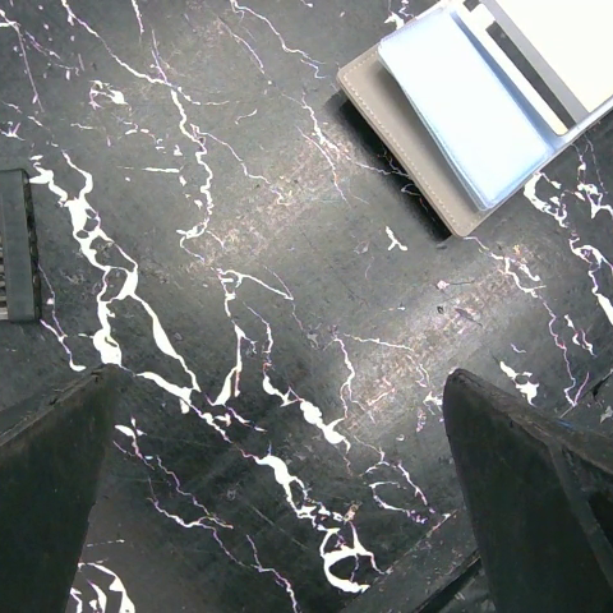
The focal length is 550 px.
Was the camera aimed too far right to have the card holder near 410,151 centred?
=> no
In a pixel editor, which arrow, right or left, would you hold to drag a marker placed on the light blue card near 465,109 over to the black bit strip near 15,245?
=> left
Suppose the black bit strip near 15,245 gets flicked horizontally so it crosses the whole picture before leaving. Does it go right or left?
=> right
